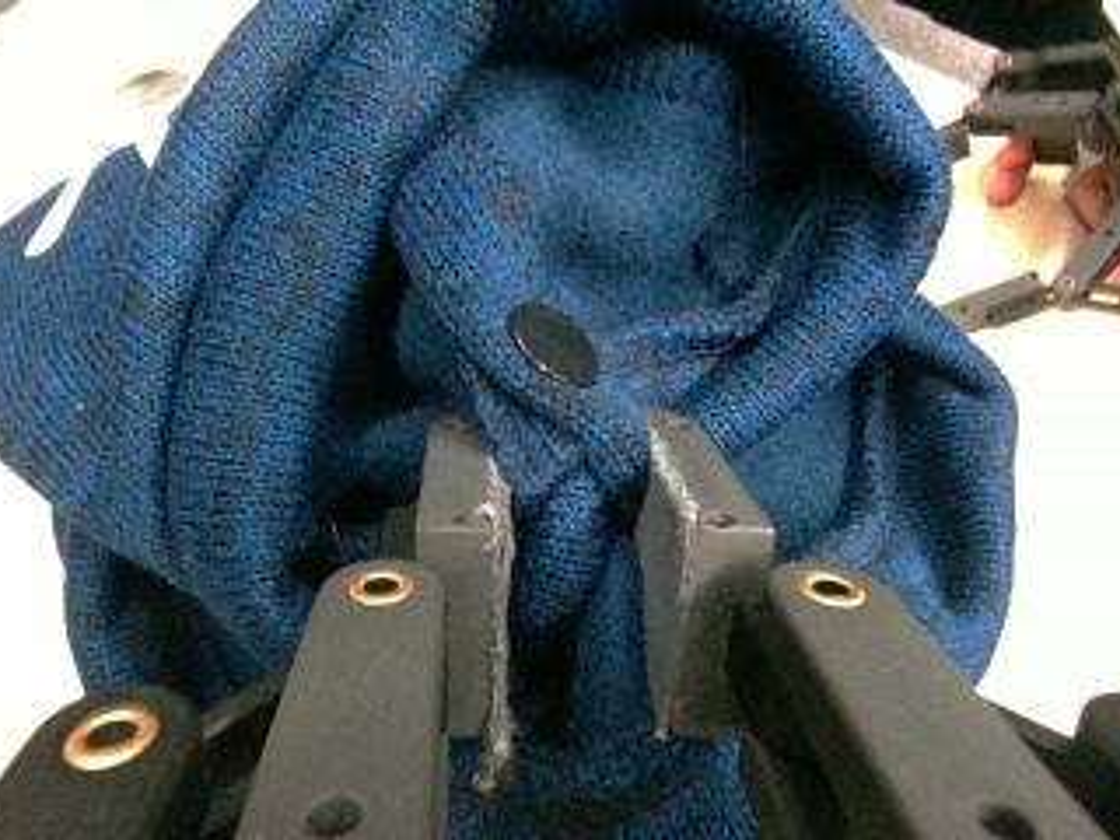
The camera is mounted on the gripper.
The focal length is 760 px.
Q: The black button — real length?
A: 1.4 centimeters
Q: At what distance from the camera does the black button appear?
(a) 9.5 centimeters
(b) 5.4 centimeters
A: a
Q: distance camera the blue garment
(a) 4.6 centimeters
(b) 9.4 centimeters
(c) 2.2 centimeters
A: b
